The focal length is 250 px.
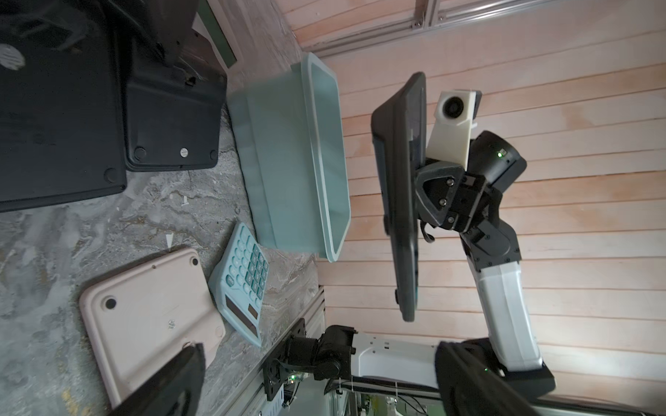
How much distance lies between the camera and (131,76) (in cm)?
19.6

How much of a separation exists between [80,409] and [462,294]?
814 millimetres

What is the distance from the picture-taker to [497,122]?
0.720m

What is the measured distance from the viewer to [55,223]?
167mm

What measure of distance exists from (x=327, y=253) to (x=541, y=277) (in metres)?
0.675

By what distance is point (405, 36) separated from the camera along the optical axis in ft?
2.475

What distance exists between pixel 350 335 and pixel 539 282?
0.573 m

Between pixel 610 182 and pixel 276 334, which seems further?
pixel 610 182

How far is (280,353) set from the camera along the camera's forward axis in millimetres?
469

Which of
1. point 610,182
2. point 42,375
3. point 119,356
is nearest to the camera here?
point 42,375

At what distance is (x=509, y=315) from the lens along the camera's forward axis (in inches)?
14.89

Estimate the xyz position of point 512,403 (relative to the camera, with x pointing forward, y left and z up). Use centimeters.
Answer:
(6.4, -4.6, -4.6)

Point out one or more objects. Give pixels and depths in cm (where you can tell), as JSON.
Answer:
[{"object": "storage box", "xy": [290, 160], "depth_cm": 35.5}, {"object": "calculator", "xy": [404, 201]}]

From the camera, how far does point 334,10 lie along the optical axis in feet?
2.206

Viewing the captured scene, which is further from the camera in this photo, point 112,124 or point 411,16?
point 411,16

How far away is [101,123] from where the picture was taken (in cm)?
18.0

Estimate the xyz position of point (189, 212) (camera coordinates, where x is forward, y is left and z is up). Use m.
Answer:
(0.289, 0.174, -0.005)

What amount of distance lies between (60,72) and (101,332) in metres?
0.178
